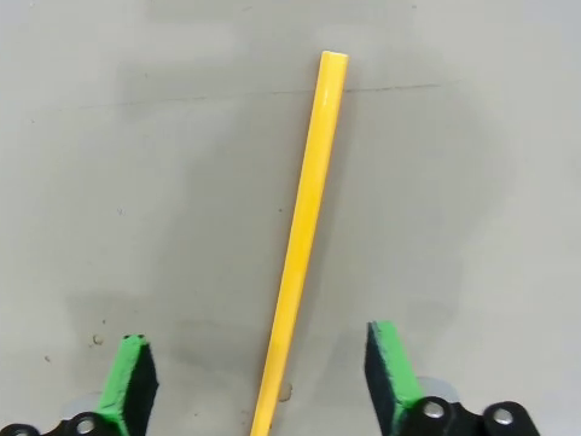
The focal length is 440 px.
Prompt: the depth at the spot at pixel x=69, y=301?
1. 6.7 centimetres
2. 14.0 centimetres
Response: 2

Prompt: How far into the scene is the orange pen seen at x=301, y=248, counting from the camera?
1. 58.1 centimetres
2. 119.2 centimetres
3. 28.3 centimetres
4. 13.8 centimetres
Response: 4

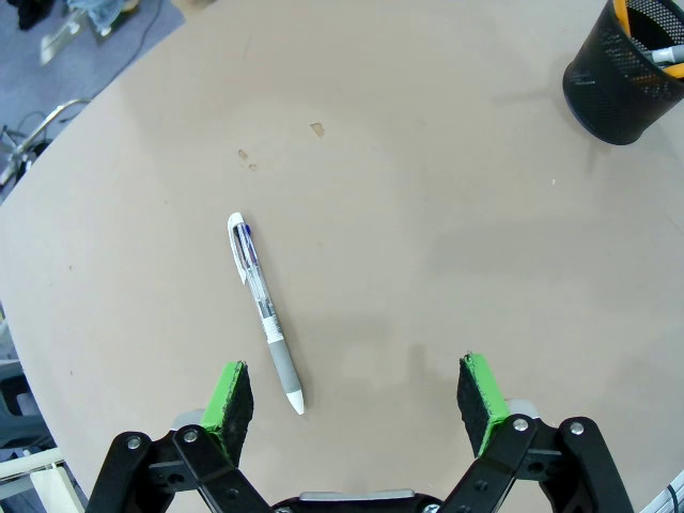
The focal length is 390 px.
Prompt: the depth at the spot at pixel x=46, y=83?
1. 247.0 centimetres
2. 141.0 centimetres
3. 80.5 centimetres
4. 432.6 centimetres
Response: 2

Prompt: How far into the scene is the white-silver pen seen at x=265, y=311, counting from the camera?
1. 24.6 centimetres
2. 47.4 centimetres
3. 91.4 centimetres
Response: 1

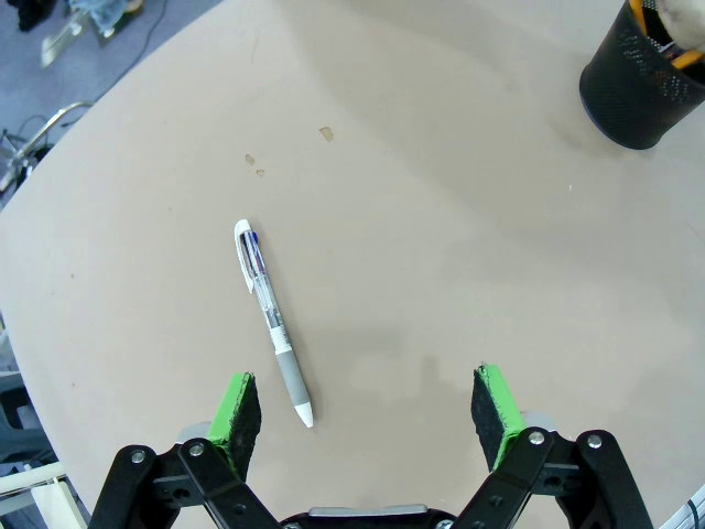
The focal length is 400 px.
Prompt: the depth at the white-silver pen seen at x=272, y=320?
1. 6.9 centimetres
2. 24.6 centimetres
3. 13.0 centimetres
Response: 2

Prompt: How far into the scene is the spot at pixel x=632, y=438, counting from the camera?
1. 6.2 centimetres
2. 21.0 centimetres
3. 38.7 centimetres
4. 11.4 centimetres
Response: 2

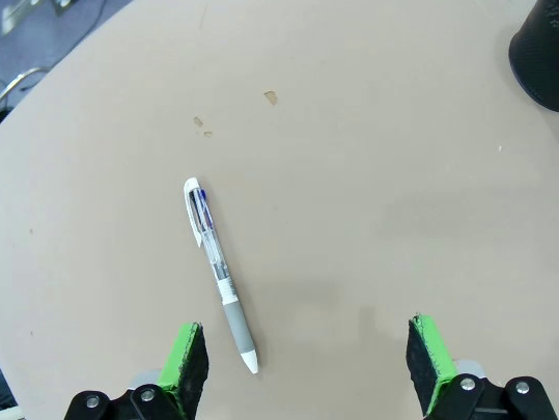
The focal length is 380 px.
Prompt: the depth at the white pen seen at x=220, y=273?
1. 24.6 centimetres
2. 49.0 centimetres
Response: 1

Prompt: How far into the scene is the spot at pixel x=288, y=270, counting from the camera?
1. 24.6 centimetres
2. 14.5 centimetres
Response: 1

